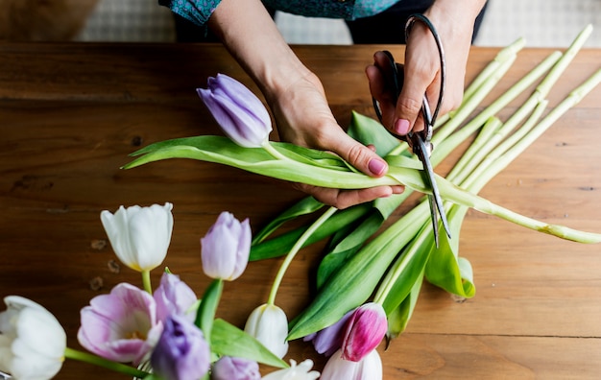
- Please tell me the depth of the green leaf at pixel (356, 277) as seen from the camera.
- Estimated at 854 millimeters.
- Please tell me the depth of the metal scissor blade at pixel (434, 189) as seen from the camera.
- Estimated at 815 millimeters.
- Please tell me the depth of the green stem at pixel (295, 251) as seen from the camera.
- Estimated at 867 millimeters.
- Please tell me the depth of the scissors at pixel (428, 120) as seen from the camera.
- Estimated at 827 millimeters.
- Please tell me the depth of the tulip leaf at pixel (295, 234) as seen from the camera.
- Estimated at 890 millimeters.
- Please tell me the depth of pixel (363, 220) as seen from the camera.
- Estimated at 902 millimeters.
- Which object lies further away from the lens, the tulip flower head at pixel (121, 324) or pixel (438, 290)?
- Pixel (438, 290) is the farther one.
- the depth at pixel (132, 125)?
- I'd say 962 millimeters.
